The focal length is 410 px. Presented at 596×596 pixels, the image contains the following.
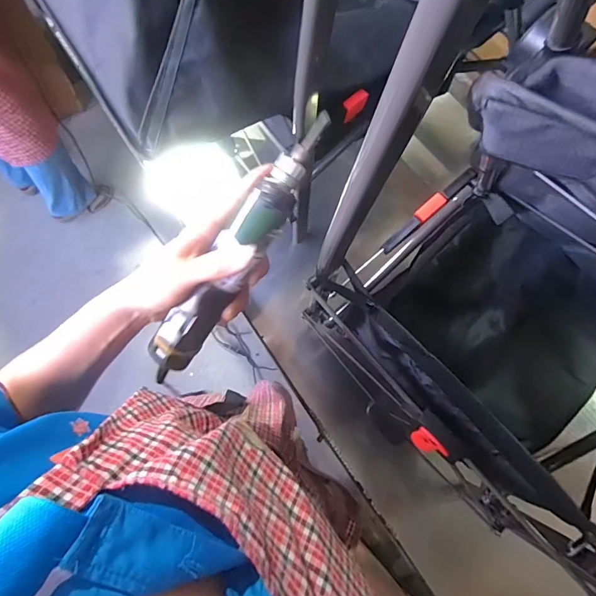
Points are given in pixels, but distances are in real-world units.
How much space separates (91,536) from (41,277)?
1.615m

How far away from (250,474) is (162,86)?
0.353 metres

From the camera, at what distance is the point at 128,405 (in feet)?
1.050

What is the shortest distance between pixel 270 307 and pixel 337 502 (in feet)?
2.099

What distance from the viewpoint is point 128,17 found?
37.8 cm

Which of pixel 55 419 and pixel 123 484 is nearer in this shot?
pixel 123 484

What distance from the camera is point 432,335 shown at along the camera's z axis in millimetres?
657

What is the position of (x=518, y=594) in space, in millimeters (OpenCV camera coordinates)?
(334, 451, 724)

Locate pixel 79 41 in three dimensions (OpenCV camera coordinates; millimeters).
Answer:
(-237, -278, 403)

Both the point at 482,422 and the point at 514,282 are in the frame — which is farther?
the point at 514,282

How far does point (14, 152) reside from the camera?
1.122 metres

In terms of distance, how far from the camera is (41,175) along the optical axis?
4.110 ft

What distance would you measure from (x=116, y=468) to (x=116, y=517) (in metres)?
0.066

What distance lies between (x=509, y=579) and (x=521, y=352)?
381 millimetres

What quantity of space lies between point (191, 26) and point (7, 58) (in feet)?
3.221

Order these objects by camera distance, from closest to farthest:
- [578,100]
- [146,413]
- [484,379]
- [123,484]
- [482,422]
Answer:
[578,100] < [123,484] < [146,413] < [482,422] < [484,379]

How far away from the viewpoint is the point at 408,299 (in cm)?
62.5

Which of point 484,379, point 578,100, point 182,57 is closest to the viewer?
point 578,100

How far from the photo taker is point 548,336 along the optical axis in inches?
24.69

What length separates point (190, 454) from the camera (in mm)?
267

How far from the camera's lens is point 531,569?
72.6 centimetres

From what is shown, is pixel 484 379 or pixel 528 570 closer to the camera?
pixel 484 379

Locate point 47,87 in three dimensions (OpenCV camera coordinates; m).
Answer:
(-0.802, -0.674, 1.196)
